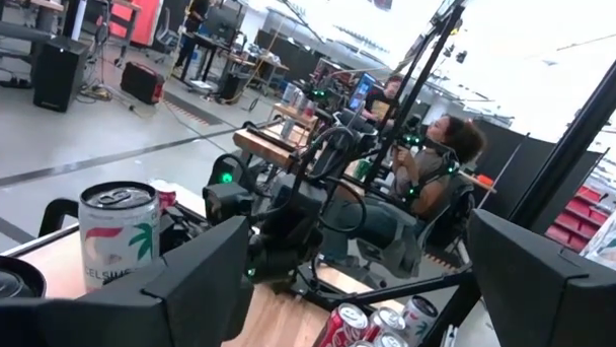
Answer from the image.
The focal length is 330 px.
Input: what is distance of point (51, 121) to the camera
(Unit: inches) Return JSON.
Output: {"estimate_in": 109.6}
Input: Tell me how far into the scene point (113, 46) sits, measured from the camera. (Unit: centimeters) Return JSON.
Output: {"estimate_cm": 522.5}
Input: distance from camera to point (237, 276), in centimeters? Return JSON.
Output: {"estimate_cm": 9.8}
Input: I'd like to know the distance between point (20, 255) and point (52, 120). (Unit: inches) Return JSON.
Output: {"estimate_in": 115.2}
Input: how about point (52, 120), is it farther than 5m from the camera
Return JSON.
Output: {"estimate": false}
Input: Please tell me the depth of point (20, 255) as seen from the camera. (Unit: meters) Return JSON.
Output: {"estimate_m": 0.519}
